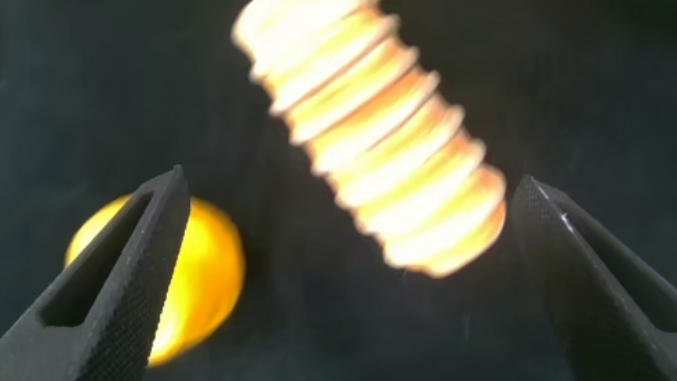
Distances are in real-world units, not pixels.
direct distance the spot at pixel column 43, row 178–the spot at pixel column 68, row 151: 0.018 metres
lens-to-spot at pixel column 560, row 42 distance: 0.220 metres
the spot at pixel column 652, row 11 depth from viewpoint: 0.222 metres
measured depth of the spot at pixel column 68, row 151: 0.201 metres
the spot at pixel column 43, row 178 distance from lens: 0.203 metres
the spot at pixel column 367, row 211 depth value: 0.193 metres
